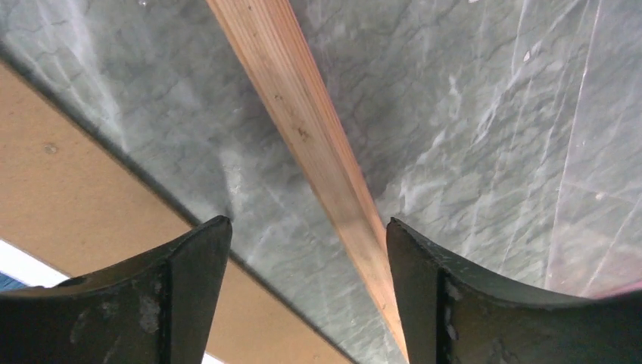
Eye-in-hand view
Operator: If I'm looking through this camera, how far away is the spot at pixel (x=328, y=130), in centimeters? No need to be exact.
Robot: 12
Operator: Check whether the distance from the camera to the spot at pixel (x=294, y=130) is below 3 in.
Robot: No.
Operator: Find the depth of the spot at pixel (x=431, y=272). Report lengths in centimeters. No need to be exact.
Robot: 9
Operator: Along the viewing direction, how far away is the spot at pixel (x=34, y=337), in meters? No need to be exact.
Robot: 0.05
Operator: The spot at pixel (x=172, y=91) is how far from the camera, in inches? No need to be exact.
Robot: 5
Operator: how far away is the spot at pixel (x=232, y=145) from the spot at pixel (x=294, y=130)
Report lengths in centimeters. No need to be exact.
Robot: 3
